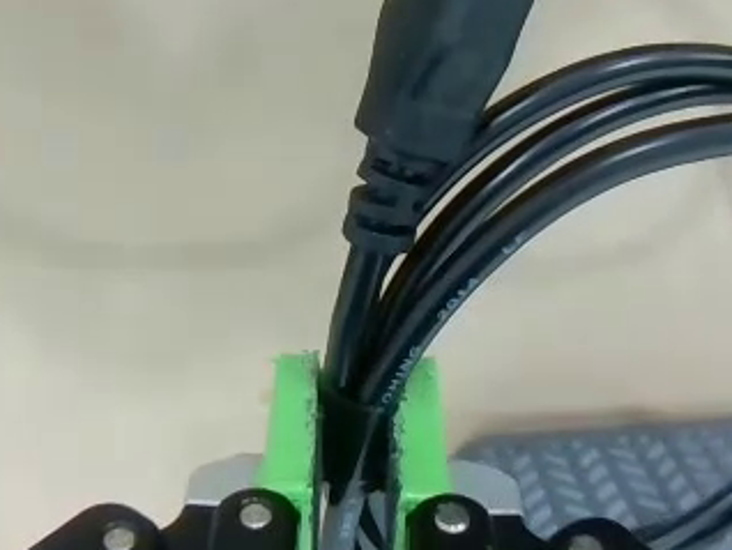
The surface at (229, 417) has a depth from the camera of 360 mm.
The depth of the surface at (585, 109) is 125 mm.
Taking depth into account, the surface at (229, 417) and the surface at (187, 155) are 121 mm apart.
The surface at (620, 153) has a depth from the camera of 122 mm.
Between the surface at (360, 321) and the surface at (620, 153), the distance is 47 mm.
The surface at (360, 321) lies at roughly 129 mm from the camera.
